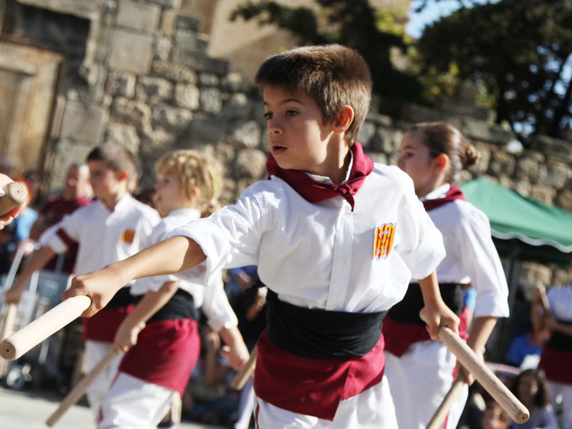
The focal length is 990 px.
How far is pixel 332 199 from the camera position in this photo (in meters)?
3.08

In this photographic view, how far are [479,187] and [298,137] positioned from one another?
7390mm

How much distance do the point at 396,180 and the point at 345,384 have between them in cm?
69

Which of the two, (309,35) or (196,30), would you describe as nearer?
(196,30)

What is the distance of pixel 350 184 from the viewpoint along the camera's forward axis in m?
3.09

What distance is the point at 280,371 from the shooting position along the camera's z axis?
3098 millimetres

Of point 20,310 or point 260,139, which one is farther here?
point 260,139

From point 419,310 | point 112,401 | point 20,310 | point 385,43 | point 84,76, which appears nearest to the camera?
point 419,310

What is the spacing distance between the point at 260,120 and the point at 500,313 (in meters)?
7.94

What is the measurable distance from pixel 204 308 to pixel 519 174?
28.0 ft

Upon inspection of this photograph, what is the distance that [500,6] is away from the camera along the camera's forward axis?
46.7 feet

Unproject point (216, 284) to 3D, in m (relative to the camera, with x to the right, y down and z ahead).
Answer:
(-0.34, 0.35, 4.93)

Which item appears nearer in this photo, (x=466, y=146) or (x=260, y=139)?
(x=466, y=146)

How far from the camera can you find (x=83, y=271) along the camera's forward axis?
19.1 feet

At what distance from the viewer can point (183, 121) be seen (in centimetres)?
1172

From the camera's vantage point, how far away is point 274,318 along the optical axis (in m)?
3.17

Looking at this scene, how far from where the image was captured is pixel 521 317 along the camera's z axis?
9745 millimetres

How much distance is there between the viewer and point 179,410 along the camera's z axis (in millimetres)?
6141

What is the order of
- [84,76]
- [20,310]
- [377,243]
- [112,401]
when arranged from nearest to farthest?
[377,243], [112,401], [20,310], [84,76]

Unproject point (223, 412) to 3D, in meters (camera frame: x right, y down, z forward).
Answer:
(-0.55, 1.76, 8.85)

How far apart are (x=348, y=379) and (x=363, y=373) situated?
8cm

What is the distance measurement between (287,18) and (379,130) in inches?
135

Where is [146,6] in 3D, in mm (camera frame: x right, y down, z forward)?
(-1630, -2428, 11584)
